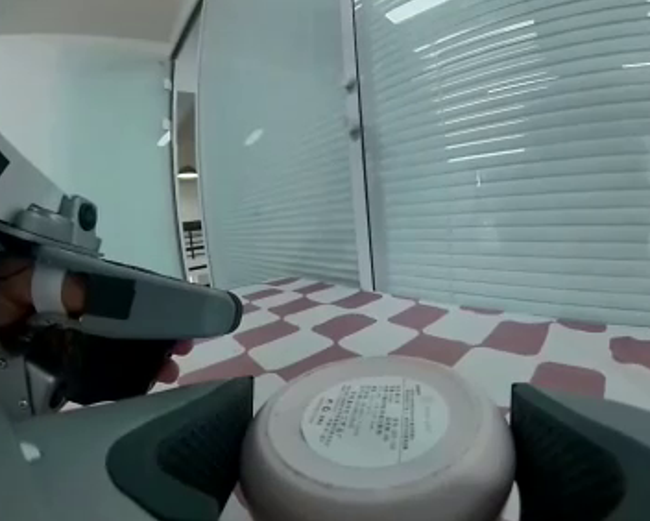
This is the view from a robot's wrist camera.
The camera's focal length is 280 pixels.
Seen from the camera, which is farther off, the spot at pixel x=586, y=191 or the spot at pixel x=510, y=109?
the spot at pixel x=510, y=109
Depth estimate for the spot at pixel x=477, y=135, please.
36.2 cm
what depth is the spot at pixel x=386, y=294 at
52.1 cm
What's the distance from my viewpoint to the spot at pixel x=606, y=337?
22.7 cm
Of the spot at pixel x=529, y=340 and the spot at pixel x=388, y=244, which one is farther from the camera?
the spot at pixel x=388, y=244
